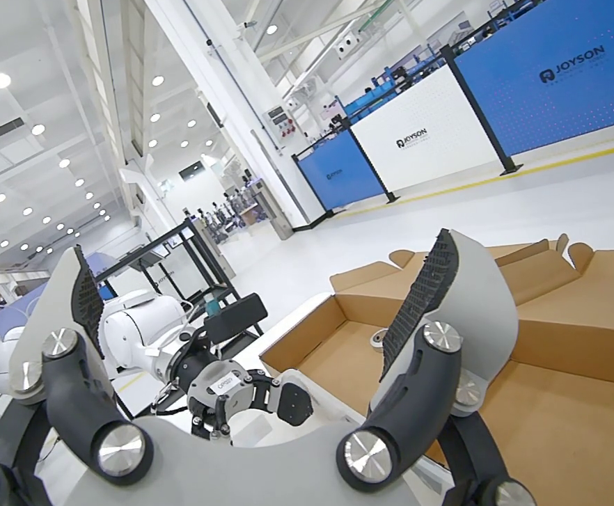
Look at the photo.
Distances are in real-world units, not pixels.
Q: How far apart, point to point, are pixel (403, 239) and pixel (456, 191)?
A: ~72.4 cm
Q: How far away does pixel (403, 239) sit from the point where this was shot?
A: ~282.9 cm
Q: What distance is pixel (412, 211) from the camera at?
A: ~322.4 cm
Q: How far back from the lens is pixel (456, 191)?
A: ~306.0 cm
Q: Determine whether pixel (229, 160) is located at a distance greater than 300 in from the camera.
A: No
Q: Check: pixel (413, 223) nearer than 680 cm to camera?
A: Yes
